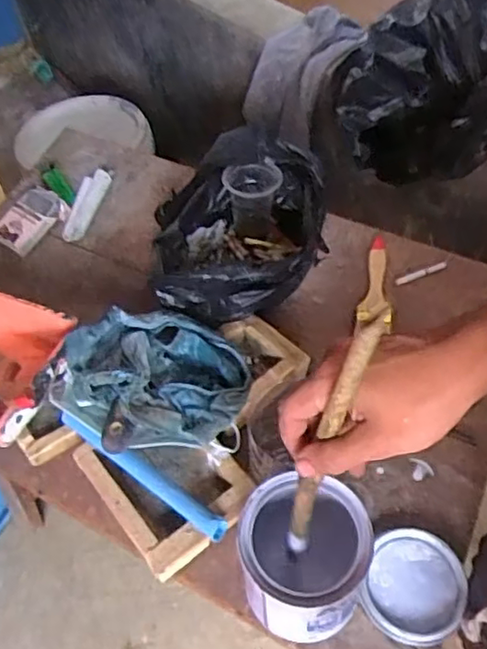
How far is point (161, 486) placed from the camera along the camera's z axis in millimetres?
580

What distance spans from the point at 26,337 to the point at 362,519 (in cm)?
43.6

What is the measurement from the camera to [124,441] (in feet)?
1.927

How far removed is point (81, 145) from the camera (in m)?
0.909

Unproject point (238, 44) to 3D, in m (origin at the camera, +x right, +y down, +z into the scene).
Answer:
(-0.009, -0.506, 1.096)

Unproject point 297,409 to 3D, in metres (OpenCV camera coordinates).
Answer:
(0.033, 0.053, 0.386)

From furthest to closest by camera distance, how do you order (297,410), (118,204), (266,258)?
(118,204), (266,258), (297,410)

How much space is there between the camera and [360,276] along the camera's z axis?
2.502ft

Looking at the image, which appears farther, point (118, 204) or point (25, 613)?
point (25, 613)

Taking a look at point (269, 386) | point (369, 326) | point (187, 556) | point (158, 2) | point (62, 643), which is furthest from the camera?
point (158, 2)

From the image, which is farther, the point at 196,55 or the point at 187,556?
the point at 196,55

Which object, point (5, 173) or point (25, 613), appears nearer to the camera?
point (25, 613)

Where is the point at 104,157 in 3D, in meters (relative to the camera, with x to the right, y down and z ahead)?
(-0.204, -0.245, 0.890)

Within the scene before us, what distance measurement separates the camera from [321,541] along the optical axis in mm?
520

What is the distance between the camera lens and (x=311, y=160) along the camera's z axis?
71.5 centimetres

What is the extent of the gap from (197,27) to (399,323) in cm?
80.0

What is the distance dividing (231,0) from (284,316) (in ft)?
2.305

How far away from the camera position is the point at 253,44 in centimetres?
109.1

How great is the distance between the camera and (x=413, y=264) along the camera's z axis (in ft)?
2.473

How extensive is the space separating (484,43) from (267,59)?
1.258 ft

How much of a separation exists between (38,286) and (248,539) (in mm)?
461

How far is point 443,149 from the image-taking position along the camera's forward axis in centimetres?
72.7

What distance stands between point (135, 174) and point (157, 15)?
601 millimetres
